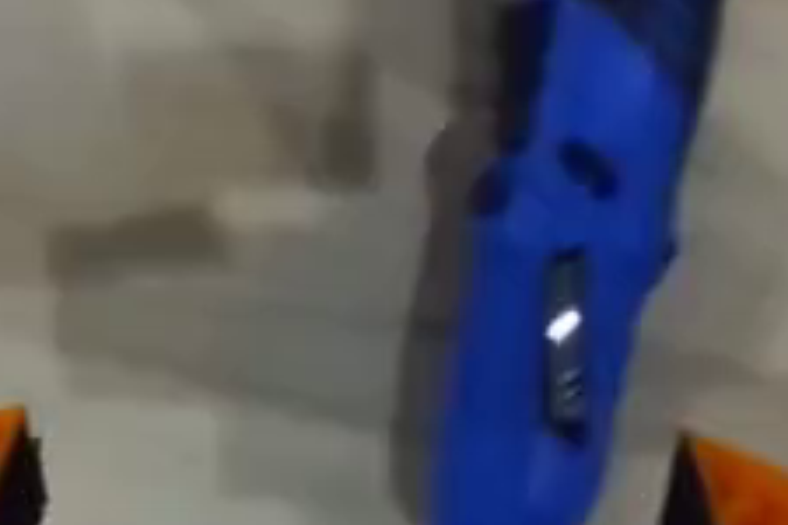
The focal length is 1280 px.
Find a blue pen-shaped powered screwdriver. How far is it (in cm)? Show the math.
Pixel: (611, 26)
Opposite edges: (473, 199), (674, 231)
Span in the image = √((674 - 473)² + (231 - 199)²) = 204 px
Physical span ≈ 5.0 cm
Depth = focal length · physical span / span in the image = 1280 · 5.0 / 204 = 31.4 cm
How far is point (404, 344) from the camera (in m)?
0.36
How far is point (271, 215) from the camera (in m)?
0.34
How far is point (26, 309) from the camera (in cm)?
33.9
